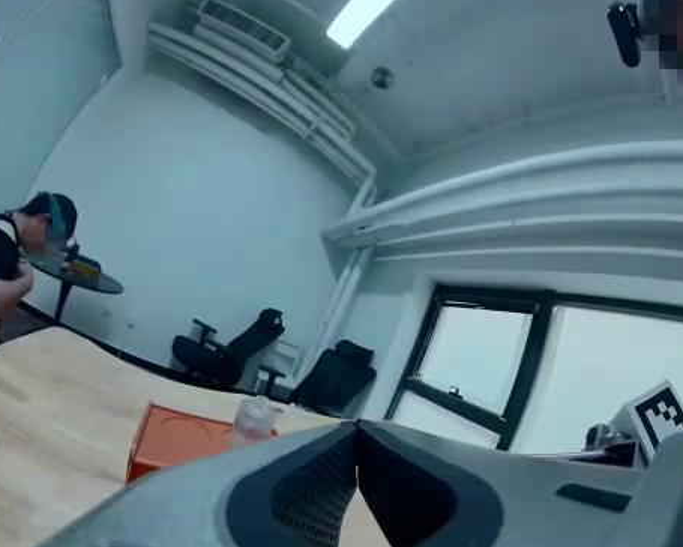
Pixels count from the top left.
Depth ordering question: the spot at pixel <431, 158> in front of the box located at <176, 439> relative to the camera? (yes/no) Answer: no
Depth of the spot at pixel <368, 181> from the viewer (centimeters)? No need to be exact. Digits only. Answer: 233
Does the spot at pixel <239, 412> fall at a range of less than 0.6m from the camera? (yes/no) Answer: yes
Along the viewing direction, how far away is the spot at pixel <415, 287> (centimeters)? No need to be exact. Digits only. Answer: 179
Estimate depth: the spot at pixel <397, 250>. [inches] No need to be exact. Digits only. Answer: 86
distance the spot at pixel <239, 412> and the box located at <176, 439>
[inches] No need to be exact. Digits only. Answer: 4
